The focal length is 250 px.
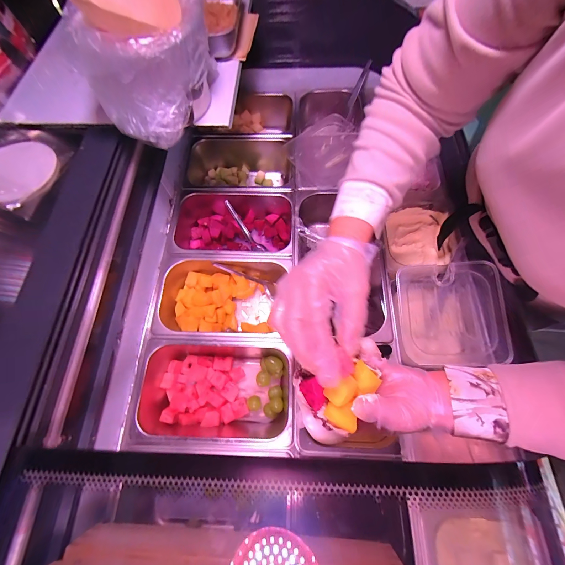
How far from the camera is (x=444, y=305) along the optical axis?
0.475 metres

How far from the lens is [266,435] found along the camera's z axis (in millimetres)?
452

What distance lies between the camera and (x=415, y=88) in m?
0.281

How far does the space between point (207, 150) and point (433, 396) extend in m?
0.680

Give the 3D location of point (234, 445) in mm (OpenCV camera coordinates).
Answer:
(-74, 251, 386)

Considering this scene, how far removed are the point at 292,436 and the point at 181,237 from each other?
0.460 meters

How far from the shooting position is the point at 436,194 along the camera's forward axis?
0.551 m

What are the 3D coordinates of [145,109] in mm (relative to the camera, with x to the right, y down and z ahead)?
(-177, -223, 324)

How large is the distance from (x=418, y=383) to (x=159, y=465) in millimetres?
299

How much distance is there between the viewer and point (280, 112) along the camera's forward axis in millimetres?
723

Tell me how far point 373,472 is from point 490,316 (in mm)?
351

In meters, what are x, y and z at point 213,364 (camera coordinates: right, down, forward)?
(-0.135, 0.159, 0.489)

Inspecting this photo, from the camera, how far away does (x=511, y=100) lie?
0.743 ft

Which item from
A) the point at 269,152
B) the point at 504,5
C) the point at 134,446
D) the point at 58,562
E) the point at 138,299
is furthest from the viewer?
the point at 269,152

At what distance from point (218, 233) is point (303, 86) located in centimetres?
46.5

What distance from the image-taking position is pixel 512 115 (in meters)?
0.228

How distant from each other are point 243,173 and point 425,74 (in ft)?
1.581

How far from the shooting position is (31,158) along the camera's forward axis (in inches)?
14.96

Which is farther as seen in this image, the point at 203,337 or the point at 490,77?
the point at 203,337

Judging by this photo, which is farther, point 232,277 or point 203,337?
point 232,277

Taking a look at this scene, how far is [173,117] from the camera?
353 millimetres

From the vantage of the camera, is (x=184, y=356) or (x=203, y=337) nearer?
(x=203, y=337)

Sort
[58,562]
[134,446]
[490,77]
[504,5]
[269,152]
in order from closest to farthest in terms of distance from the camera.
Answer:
1. [504,5]
2. [490,77]
3. [58,562]
4. [134,446]
5. [269,152]
